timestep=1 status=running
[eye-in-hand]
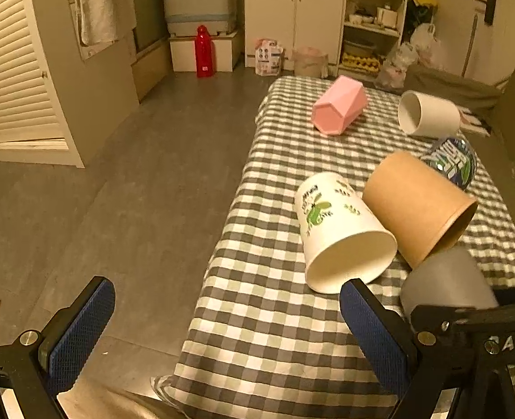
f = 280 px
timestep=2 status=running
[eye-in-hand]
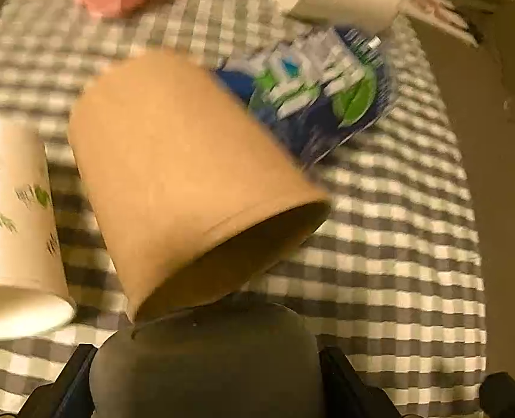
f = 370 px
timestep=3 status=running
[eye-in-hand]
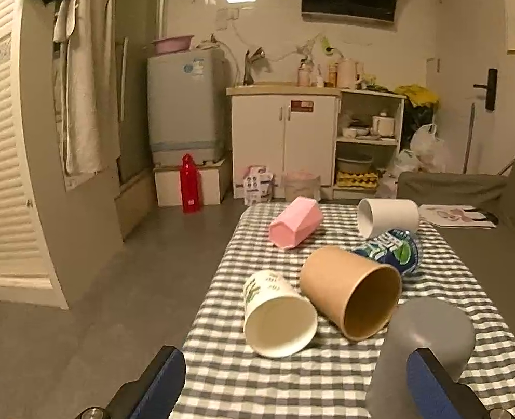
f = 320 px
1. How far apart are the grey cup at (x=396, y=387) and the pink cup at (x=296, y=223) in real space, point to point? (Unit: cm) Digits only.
32.4
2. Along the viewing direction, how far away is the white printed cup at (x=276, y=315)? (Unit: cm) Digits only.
28.1
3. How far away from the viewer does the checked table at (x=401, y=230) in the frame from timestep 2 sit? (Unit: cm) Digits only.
21.9
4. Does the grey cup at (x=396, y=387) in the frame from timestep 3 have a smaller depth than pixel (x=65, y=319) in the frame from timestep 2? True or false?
False.
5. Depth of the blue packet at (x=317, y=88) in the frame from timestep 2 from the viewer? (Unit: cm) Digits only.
15.9
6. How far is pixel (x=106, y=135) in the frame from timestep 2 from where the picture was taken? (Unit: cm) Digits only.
11.5
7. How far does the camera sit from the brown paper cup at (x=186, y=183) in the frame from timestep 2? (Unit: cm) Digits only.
10.6
